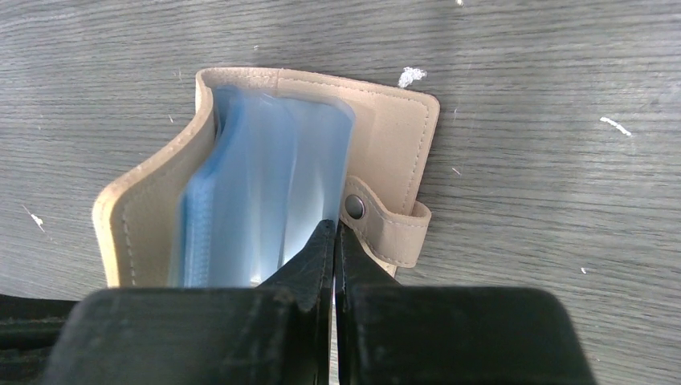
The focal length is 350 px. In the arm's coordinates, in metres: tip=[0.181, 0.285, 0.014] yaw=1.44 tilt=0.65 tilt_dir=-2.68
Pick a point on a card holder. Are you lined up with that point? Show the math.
Card holder: pixel (393, 129)
Where the gripper would land if lowered straight down: (340, 227)
Error right in the image ≈ 0.023 m
Error up in the image ≈ 0.046 m
Image right, in the arm's axes = (cos(yaw), sin(yaw)) = (cos(1.44), sin(1.44)) = (0.130, 0.991)
Image up, in the arm's axes = (-sin(yaw), cos(yaw)) = (-0.991, 0.130)
Move = error right × image right + error up × image up = 0.023 × (0.130, 0.991) + 0.046 × (-0.991, 0.130) = (-0.043, 0.029) m
New position = tip + move = (0.181, 0.285) + (-0.043, 0.029) = (0.138, 0.314) m
Length of the move = √((-0.043)² + 0.029²) = 0.052 m
Lined up (within 0.02 m)? 0.052 ≥ 0.02, so no
